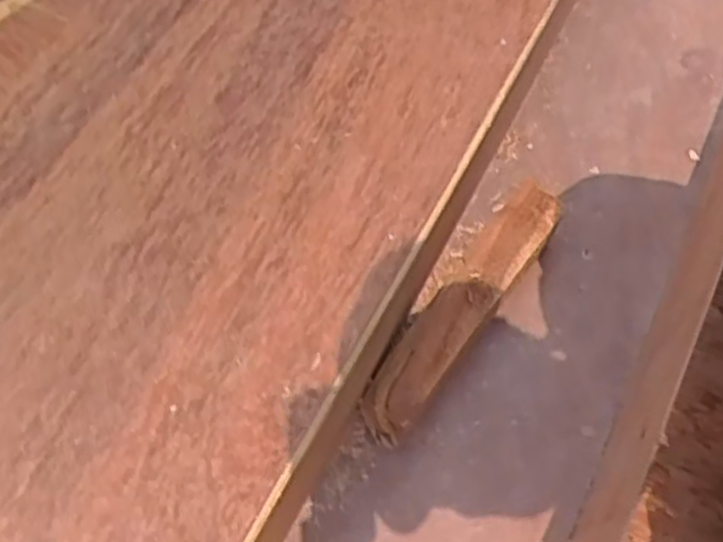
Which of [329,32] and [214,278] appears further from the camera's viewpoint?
[329,32]

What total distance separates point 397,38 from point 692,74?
43.1 cm

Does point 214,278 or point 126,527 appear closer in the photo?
point 126,527

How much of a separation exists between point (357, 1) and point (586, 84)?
354mm

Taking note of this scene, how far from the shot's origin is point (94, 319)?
18.27 inches

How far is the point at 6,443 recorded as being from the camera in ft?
1.413

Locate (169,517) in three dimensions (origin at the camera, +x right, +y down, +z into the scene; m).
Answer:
(-0.104, 0.133, 0.413)

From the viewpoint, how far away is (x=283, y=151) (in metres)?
0.521

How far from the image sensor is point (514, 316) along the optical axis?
697mm

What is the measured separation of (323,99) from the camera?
1.798 feet

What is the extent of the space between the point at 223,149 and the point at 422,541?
337 mm

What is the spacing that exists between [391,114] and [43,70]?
0.815 feet

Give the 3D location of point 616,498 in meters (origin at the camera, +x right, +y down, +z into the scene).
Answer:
(0.177, 0.158, 0.530)

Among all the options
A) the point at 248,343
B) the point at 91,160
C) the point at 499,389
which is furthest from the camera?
the point at 499,389

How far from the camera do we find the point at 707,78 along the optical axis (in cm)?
84.3

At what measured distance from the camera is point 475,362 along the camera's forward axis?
67.2 cm

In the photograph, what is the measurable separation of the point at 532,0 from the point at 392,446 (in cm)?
37.7

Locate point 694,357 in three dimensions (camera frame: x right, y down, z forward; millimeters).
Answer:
(206, 53, 472)

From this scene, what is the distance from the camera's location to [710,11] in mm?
914

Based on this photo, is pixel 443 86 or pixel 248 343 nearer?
pixel 248 343

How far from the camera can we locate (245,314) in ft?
1.535

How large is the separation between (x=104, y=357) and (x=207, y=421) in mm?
76

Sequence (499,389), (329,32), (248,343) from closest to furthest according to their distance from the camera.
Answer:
(248,343) → (329,32) → (499,389)
